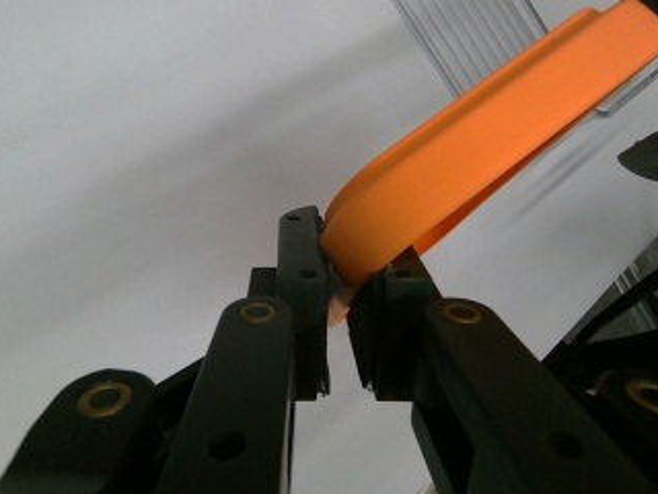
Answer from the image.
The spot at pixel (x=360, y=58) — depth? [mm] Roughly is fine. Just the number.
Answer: 276
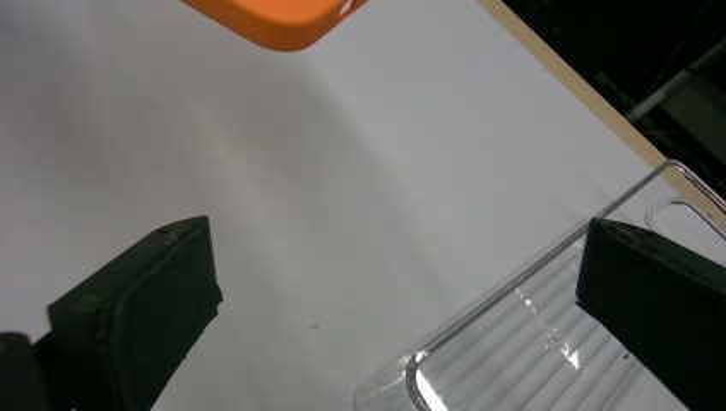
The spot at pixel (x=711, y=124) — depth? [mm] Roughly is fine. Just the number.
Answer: 1273
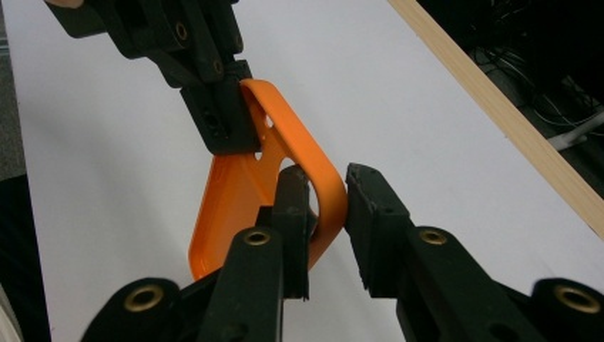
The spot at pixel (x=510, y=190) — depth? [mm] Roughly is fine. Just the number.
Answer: 353
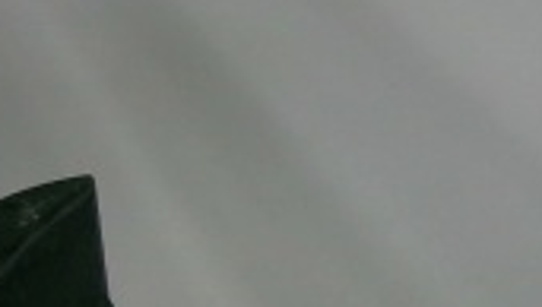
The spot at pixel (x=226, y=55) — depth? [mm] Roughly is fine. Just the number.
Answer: 295
